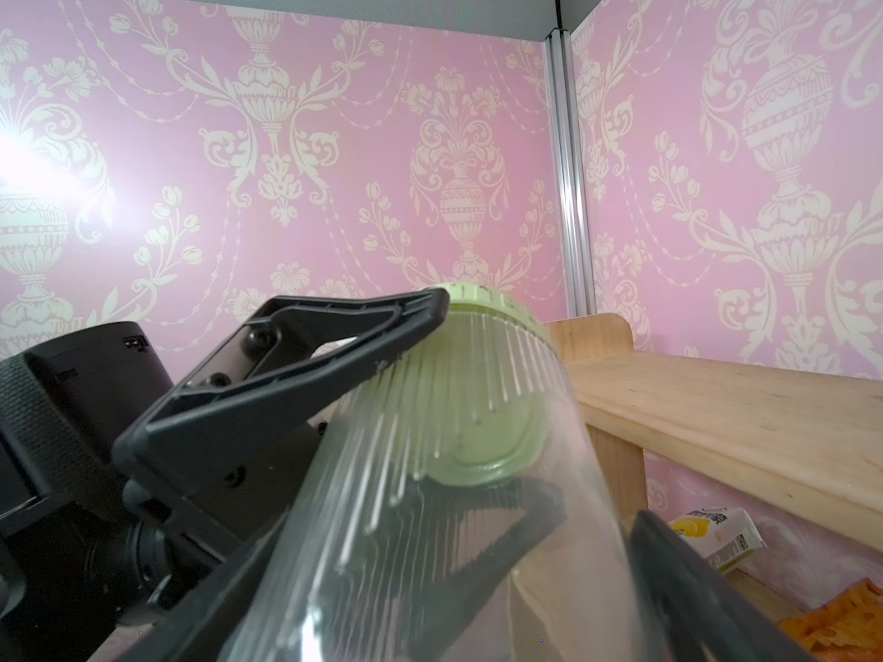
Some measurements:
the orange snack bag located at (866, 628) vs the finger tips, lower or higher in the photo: Lower.
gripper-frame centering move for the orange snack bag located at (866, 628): Right 30.2 cm; down 22.8 cm.
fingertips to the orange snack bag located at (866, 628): 39.0 cm.
